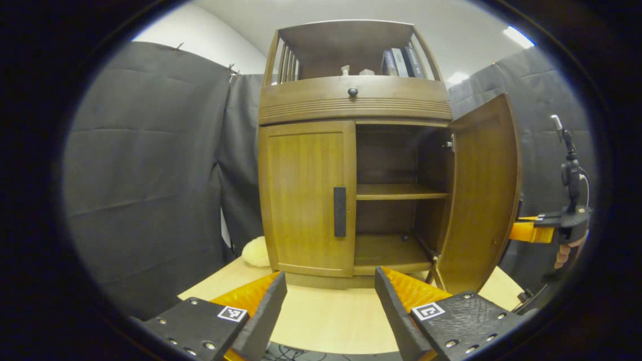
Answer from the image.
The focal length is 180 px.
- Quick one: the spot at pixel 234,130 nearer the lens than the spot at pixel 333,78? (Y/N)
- N
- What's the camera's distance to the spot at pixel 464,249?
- Roughly 12.2 inches from the viewpoint.
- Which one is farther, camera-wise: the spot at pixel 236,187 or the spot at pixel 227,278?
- The spot at pixel 236,187 sits farther back.
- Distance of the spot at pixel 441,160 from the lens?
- 18.5 inches or so.
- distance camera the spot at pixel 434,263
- I'd say 17.4 inches.
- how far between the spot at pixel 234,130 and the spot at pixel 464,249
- That's roughly 52.1 inches.
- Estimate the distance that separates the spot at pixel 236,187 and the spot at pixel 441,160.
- ~45.2 inches
